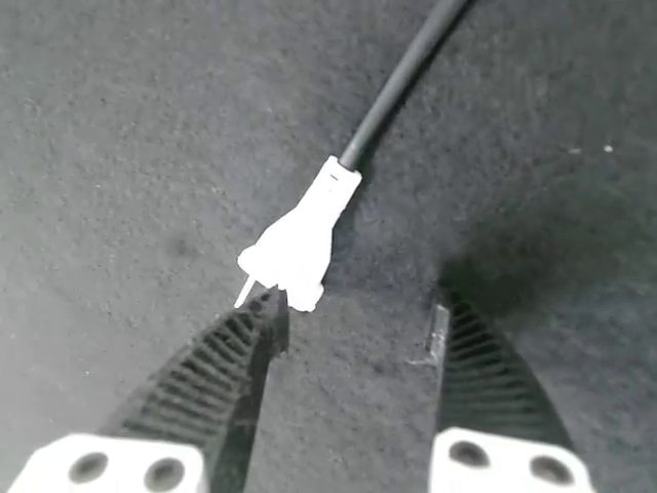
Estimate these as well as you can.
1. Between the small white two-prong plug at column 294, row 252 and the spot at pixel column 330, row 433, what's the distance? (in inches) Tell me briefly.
Straight line: 2.6 inches.
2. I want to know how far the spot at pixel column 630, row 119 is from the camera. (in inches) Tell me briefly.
Its depth is about 3.4 inches.
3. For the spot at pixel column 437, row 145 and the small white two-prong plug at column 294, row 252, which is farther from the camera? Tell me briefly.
The small white two-prong plug at column 294, row 252 is the farther one.
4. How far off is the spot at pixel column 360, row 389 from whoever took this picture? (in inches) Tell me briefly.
That's 5.5 inches.
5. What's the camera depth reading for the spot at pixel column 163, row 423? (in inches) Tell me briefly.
Maybe 3.3 inches.
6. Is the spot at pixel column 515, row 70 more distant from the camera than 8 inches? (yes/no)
No.
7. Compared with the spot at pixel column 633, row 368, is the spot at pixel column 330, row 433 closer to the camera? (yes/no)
No.
